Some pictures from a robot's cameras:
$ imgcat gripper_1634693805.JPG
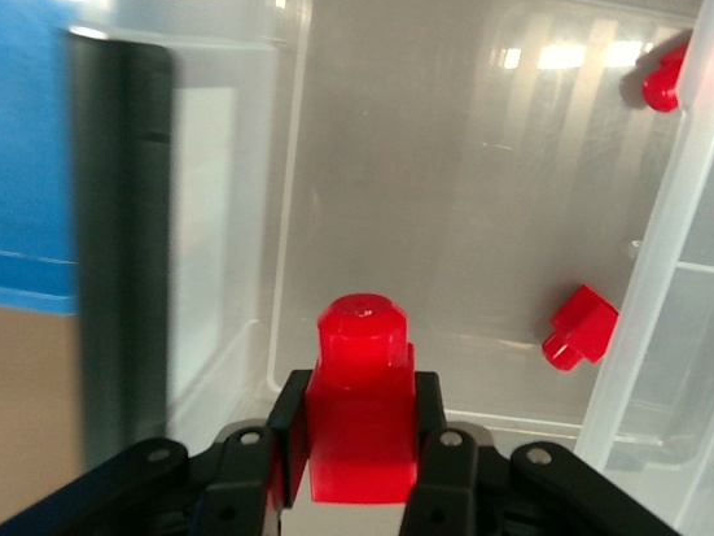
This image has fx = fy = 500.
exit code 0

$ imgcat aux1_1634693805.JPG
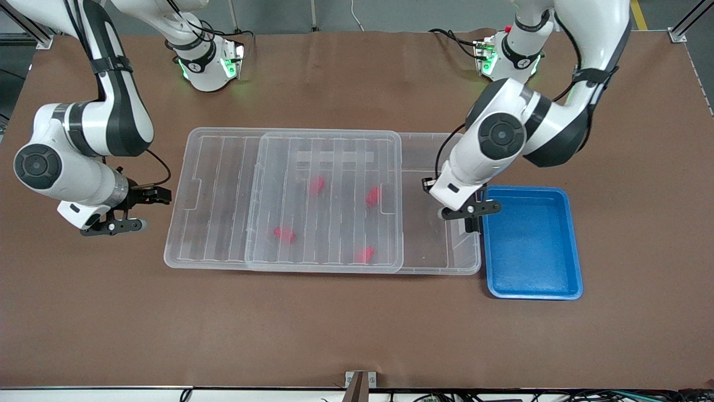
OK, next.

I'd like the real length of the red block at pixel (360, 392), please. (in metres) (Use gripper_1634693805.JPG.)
0.060 m
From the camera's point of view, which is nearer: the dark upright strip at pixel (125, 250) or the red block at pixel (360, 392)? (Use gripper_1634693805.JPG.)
The red block
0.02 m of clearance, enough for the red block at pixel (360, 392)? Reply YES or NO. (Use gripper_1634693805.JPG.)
NO
